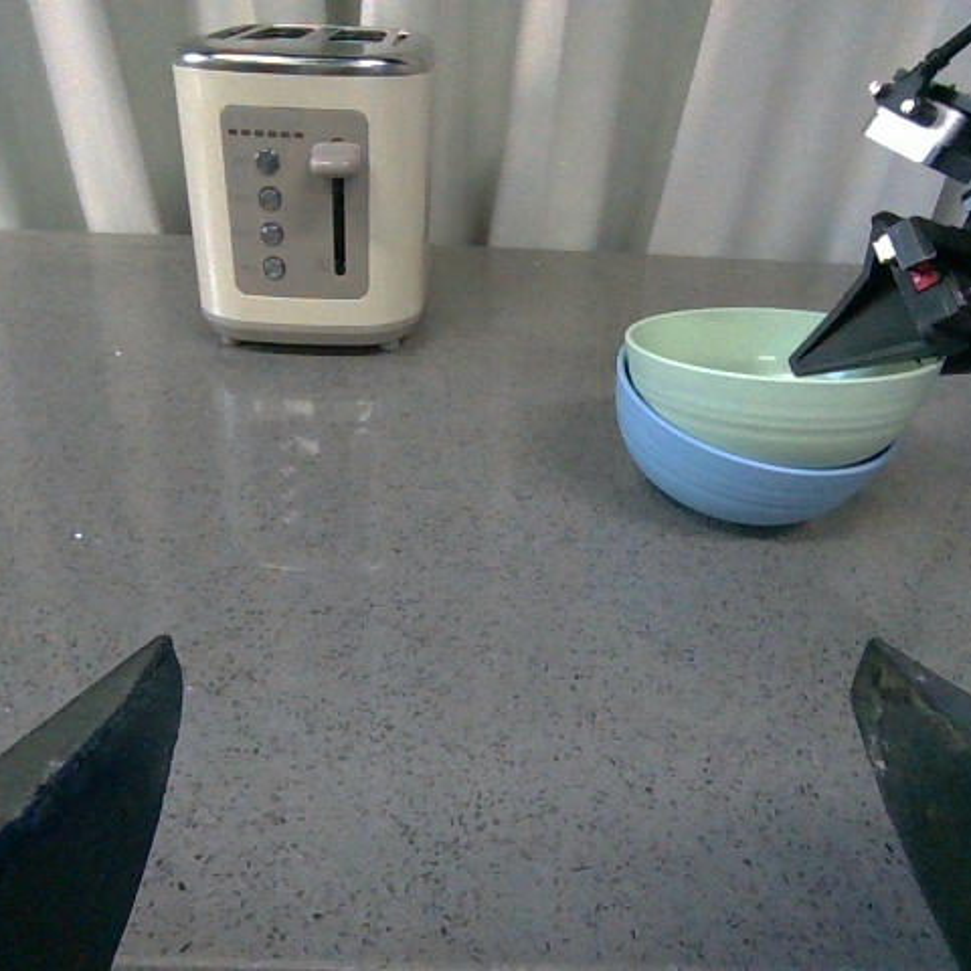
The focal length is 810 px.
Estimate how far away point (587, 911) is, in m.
0.225
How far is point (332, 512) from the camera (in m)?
0.388
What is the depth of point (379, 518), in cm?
38.5
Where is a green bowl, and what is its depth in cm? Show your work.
Position in the image: (779, 419)
Edge pixels: (630, 372), (924, 401)
Span in the image = sqrt((924 - 630)^2 + (401 - 372)^2) = 295 px
True span: about 12.5 cm
Depth = focal length * true span / span in the image = 810 * 12.5 / 295 = 34.3 cm
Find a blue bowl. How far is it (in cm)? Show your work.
Position in the image: (729, 486)
Edge pixels: (617, 414), (849, 498)
Span in the image = sqrt((849 - 617)^2 + (498 - 414)^2) = 247 px
True span: about 11.2 cm
Depth = focal length * true span / span in the image = 810 * 11.2 / 247 = 36.7 cm
